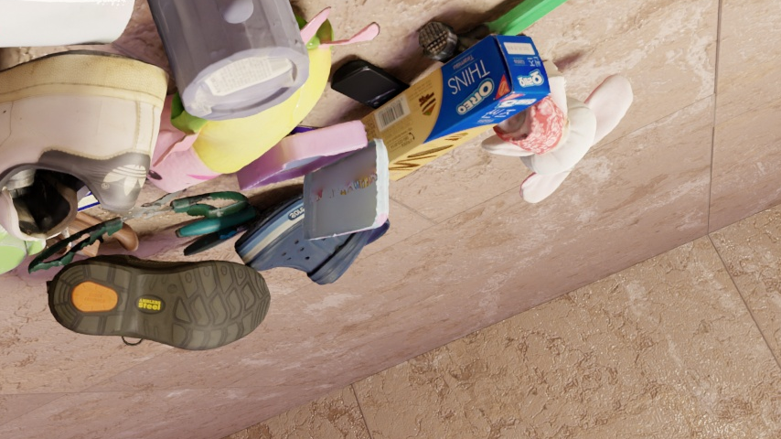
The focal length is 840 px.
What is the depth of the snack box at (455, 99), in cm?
75.7
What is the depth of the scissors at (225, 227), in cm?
96.2
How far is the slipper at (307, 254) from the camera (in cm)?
99.7
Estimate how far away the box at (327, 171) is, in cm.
76.1
